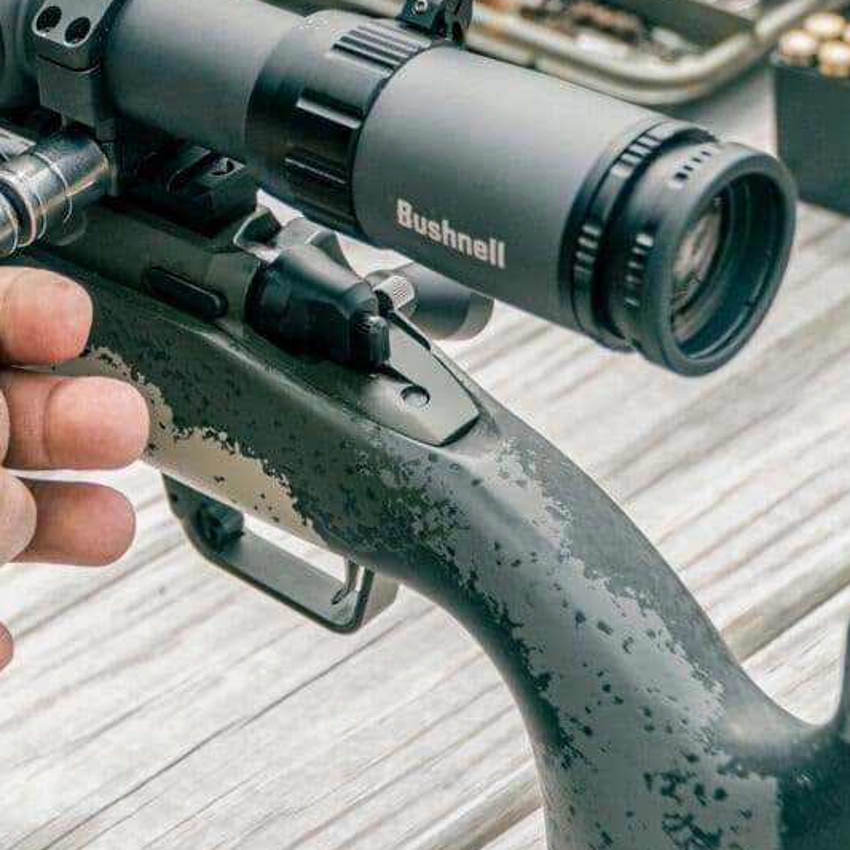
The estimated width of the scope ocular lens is 47 mm.
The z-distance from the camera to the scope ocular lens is 727 mm.
